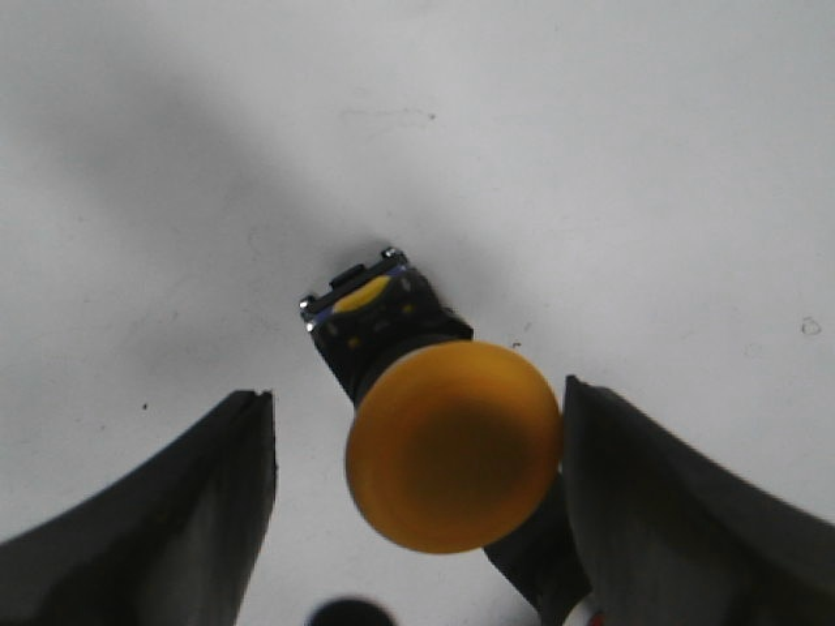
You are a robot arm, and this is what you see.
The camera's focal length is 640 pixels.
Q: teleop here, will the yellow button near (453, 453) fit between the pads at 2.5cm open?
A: no
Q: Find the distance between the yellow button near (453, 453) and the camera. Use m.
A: 0.106m
